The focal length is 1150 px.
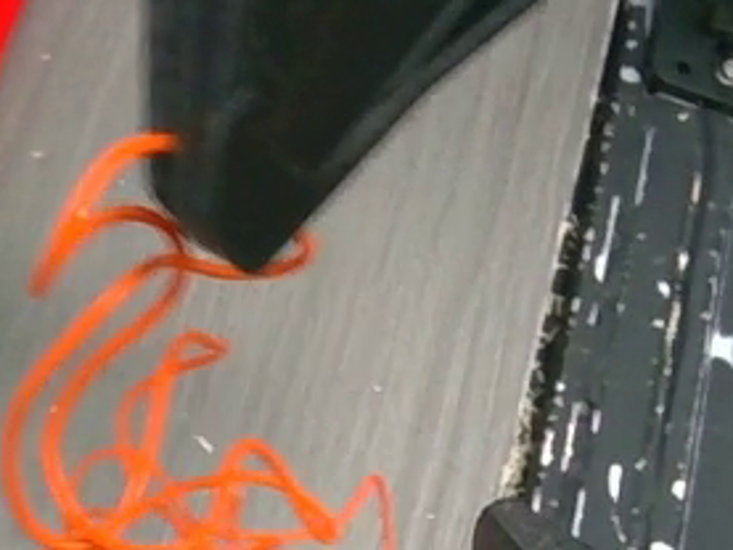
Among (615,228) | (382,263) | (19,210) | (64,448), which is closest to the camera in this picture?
(64,448)

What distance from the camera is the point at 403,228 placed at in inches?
18.78

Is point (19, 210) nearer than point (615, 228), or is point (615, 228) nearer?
point (19, 210)

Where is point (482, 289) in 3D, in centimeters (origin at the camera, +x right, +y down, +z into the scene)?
(4.6, 0.7, 47.5)

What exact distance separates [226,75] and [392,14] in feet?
0.063

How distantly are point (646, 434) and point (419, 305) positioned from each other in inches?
4.14

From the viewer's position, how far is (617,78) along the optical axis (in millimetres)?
535

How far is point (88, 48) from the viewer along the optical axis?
0.471 metres

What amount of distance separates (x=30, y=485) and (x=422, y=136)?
0.718 ft

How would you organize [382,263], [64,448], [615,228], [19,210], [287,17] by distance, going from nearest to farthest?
[287,17] < [64,448] < [19,210] < [382,263] < [615,228]

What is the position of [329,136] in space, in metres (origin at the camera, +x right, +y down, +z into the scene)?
(-0.004, -0.014, 0.121)

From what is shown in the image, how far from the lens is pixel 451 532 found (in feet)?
1.421

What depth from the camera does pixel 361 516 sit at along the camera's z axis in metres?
0.426

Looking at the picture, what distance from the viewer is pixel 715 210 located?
51.7 centimetres

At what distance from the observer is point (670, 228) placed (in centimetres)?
50.9

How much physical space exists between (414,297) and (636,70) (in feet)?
0.521

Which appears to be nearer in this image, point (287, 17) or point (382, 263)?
point (287, 17)

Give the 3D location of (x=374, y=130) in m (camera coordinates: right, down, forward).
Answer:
(0.000, -0.015, 0.125)

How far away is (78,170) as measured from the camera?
0.450 meters

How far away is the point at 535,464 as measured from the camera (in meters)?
0.455

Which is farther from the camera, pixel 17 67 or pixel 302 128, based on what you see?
pixel 17 67

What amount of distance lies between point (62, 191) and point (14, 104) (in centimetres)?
4.3

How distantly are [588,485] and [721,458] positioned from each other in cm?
5.7
